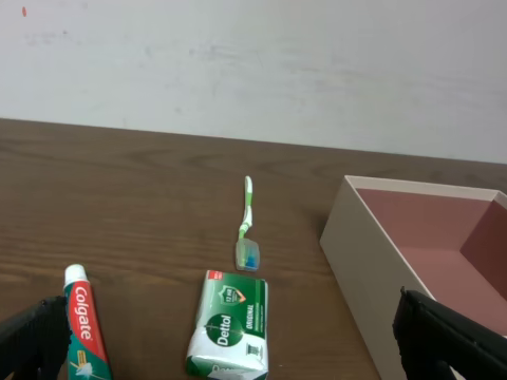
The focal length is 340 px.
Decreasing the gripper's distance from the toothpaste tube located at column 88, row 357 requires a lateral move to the left.
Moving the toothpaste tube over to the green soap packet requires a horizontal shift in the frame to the right.
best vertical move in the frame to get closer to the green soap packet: down
